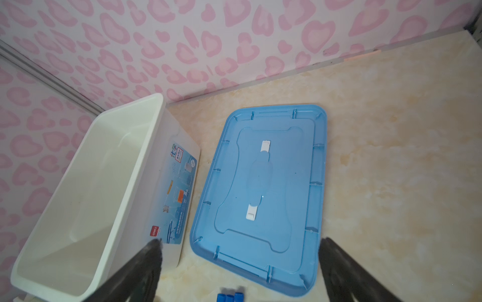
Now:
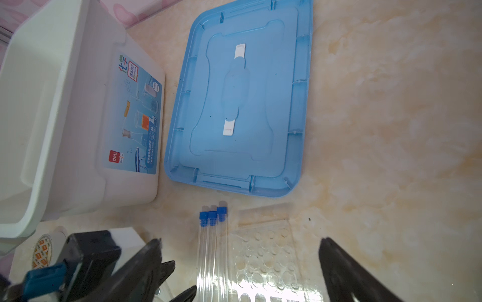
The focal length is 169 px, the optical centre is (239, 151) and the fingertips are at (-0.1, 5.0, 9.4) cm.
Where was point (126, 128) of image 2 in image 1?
[166, 204]
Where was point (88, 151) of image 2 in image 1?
[138, 229]
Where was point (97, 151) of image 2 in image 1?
[143, 227]
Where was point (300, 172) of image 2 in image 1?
[316, 273]
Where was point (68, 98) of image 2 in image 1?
[136, 188]
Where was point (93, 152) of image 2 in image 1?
[141, 229]
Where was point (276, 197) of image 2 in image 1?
[292, 296]
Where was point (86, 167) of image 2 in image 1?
[134, 243]
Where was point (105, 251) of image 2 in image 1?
out of view
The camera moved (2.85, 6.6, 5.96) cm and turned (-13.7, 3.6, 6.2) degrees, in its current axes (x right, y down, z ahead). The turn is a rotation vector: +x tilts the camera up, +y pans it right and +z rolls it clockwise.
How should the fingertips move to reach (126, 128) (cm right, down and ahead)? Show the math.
In image 1: (166, 204)
Lens distortion: small, but non-square pixels can throw off triangulation
Estimated depth: about 27.1 cm
Right of the camera: about -18.2 cm
Down from the camera: about -3.5 cm
Offset = (right, down, depth) - fingertips = (-18.2, -3.5, 27.1) - (-0.1, 5.0, 9.4) = (-18.1, -8.5, 17.7) cm
Would the fingertips close on that exact spot? no
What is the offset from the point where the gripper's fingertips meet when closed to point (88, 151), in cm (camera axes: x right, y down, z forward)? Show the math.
In image 1: (138, 229)
Lens distortion: small
Without the rotation = (138, 229) rotated by (13.7, -3.6, -6.2) degrees = (139, 196)
Disparity in x = 139 - 88 = 51 px
Pixels from centre = 139 - 239 = -100 px
Depth = (focal length * move right - pixels from centre * move ahead) / disparity = (169 * 2.85 - (-100) * 5.96) / 51 = (481.65 - (-596)) / 51 = 1077.65 / 51 = 21.1 cm
Right of the camera = (x - centre x) * depth / focal length = (88 - 239) * 21.1 / 169 = -18.9 cm
Down from the camera = (y - centre y) * depth / focal length = (151 - 151) * 21.1 / 169 = 0.0 cm
Offset = (right, down, depth) - fingertips = (-18.9, 0.0, 21.1) - (-0.1, 5.0, 9.4) = (-18.8, -5.0, 11.7) cm
Would the fingertips close on that exact spot? no
